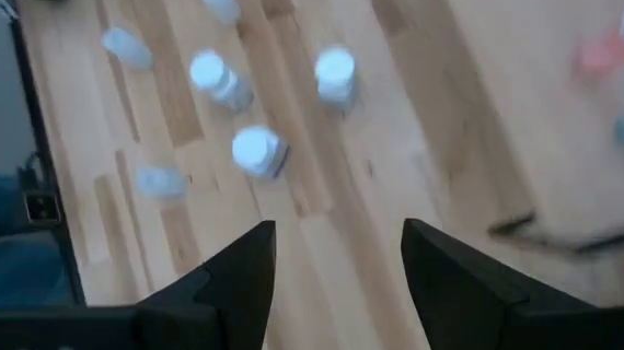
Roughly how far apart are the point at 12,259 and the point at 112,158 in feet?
0.599

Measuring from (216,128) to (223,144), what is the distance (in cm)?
2.5

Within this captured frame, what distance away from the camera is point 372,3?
1.475 feet

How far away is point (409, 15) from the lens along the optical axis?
0.439 meters

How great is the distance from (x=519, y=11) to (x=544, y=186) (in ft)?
0.677

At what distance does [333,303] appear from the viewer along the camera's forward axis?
1.375 ft

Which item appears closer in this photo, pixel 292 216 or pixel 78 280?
pixel 292 216

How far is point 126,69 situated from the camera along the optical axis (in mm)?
504

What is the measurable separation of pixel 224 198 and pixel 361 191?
174 millimetres

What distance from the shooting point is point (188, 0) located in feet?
1.634

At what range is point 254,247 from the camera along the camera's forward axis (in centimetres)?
8.4

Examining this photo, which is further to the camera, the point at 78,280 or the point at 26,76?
the point at 26,76

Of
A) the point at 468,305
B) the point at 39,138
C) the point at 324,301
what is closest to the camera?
the point at 468,305

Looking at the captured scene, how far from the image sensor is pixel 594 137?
0.389m

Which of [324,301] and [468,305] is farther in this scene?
[324,301]

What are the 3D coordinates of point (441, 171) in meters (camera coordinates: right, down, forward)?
(0.150, -0.004, 0.413)

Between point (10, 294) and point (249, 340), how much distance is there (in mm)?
550

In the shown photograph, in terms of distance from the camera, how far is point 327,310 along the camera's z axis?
0.419 meters

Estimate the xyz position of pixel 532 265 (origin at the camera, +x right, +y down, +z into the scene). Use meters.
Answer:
(0.240, 0.098, 0.387)

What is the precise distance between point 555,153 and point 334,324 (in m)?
0.315

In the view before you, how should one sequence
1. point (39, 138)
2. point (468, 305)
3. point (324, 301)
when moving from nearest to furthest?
point (468, 305) → point (324, 301) → point (39, 138)

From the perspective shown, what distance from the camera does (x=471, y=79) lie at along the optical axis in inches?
16.48

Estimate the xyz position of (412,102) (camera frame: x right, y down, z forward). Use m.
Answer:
(0.120, -0.087, 0.428)
